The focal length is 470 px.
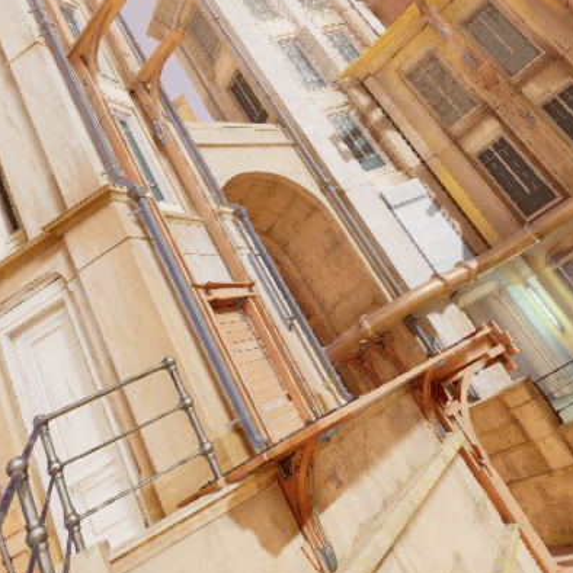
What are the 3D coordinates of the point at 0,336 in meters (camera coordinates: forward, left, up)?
(7.53, 4.64, -0.79)

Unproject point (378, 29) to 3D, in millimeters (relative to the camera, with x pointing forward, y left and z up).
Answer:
(17776, -3635, 10167)

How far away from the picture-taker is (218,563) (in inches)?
130

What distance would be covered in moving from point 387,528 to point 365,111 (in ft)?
47.3

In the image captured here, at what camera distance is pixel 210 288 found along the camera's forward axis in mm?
7914

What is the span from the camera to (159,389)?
6464mm

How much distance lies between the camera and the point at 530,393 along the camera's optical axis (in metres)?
10.4

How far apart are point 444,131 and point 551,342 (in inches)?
286

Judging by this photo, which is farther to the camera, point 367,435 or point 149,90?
point 149,90

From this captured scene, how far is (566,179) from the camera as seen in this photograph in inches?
525

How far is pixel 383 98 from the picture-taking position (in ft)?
52.2

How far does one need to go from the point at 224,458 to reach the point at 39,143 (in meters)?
6.41

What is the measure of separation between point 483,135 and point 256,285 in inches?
393

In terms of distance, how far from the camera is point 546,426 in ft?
33.7

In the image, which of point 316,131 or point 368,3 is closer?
point 316,131

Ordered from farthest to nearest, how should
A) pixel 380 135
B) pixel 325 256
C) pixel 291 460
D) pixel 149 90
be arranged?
pixel 380 135 → pixel 325 256 → pixel 149 90 → pixel 291 460

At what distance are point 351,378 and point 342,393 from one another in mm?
16888

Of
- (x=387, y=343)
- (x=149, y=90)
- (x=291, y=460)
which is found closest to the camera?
(x=291, y=460)

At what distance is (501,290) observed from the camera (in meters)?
13.9

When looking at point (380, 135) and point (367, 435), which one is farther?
point (380, 135)

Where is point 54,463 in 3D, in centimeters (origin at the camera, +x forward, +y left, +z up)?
(332, 163, -122)

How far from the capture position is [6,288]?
7571 mm

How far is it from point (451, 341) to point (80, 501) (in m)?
9.36
